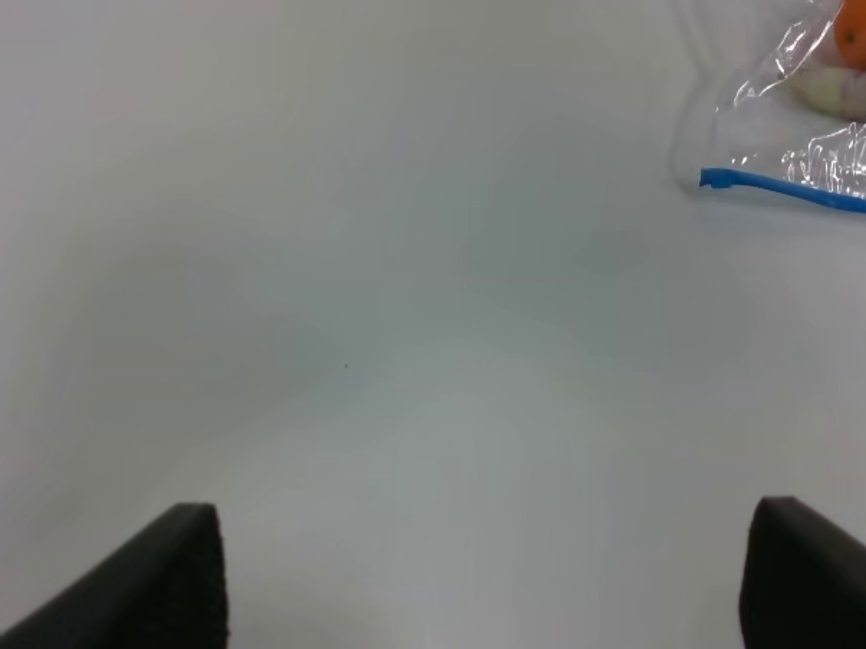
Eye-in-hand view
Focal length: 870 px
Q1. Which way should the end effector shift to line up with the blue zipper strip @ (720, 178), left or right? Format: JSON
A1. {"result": "right"}

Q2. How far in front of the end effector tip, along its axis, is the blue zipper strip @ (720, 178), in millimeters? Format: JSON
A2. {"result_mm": 392}

